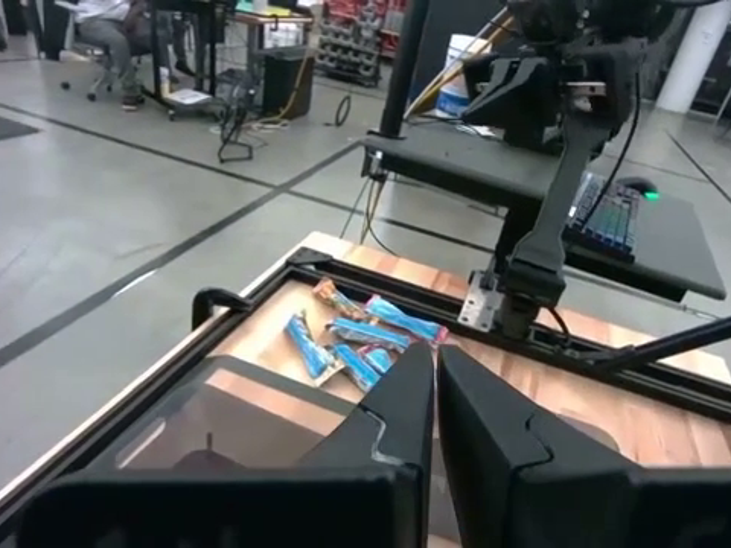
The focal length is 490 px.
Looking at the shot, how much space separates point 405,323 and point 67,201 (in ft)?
8.68

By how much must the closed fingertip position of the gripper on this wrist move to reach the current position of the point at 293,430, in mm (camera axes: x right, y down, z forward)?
(-94, 152, 437)

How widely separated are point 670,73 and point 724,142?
95.8cm

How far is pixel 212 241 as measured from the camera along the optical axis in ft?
8.51

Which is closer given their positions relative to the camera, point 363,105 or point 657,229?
point 657,229

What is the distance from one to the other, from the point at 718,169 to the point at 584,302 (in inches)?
150.92

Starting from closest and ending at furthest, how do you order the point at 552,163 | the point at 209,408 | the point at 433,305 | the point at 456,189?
the point at 209,408 → the point at 433,305 → the point at 456,189 → the point at 552,163

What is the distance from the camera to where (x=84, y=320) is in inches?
76.29

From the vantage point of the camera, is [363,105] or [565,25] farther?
[363,105]

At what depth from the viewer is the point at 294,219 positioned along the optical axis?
293.9 centimetres

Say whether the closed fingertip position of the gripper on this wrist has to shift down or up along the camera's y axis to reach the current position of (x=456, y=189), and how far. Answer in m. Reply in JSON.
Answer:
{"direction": "up", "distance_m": 0.196}

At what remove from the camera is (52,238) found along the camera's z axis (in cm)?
240.8

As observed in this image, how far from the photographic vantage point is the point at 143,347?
1.84 meters

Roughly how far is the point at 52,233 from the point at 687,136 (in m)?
5.85

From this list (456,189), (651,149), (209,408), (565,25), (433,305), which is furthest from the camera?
(651,149)

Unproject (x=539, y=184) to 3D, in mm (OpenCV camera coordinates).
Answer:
(352, -179, 977)

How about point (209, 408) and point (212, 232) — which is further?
point (212, 232)

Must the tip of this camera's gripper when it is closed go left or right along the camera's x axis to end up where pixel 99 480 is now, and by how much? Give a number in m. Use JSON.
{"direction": "left", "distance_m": 0.035}

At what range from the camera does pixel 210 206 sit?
114.88 inches

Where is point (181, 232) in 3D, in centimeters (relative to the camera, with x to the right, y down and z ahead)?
(-95.6, -21.9, 262.8)

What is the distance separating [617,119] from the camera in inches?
15.02

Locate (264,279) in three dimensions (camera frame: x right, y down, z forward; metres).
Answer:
(-0.156, 0.008, 0.776)

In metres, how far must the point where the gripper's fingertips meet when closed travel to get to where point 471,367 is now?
0.02

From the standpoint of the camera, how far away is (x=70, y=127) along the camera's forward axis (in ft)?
12.03

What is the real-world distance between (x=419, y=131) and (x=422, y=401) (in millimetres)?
1171

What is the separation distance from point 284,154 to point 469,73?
3542mm

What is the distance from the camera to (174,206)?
9.428 ft
